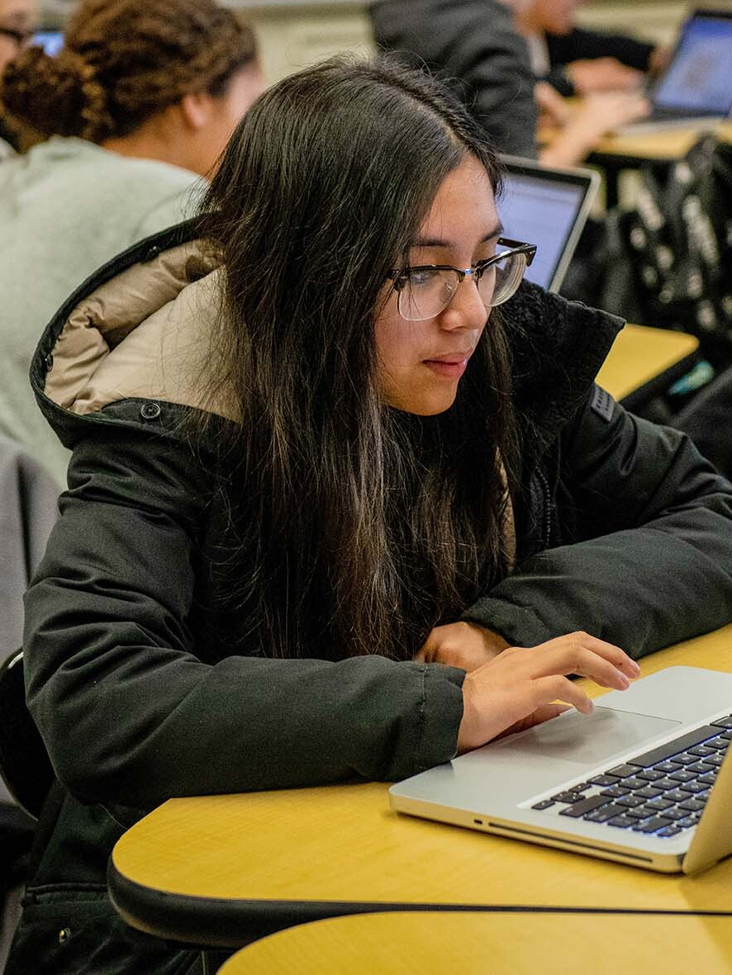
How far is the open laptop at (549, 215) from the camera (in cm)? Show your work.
Opposite edges: (548, 167), (548, 291)
Physical size ≈ 18.7 cm
Size in the image = 291 − 167 = 124 px
Focal length ≈ 1770 px
Distance from the camera = focal length × physical size / size in the image = 1770 × 18.7 / 124 = 266.9 cm
